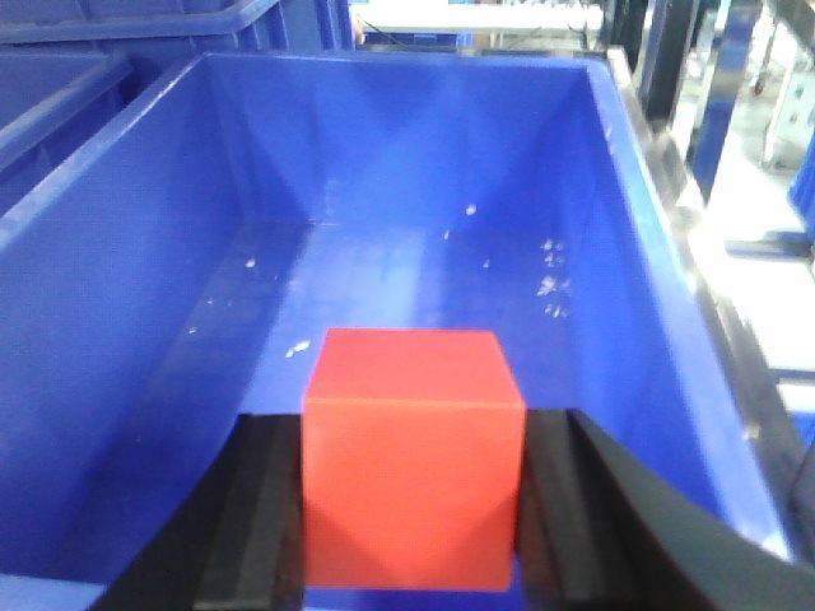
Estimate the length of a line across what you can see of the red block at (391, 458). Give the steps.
Actual size ≈ 3.6 cm
Edge pixels: (303, 457), (522, 461)
Size in the image = √((522 − 303)² + (461 − 457)²) = 219 px
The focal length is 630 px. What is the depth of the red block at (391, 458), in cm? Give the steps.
Distance = focal length × actual size ÷ size in the image = 630 × 3.6 ÷ 219 = 10.4 cm
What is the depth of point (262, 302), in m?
0.54
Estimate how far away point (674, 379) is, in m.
0.26
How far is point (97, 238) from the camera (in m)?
0.40
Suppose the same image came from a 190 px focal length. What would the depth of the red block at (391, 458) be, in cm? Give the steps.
Distance = focal length × actual size ÷ size in the image = 190 × 3.6 ÷ 219 = 3.1 cm
